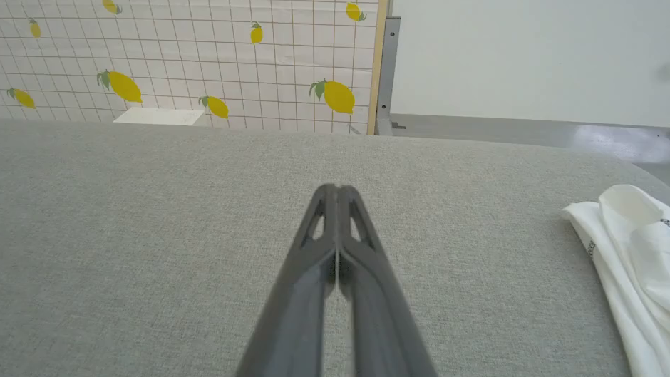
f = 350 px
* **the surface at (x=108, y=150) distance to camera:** 36.0 centimetres
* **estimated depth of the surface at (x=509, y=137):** 114.8 centimetres
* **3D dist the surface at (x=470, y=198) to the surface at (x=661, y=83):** 112.5 centimetres
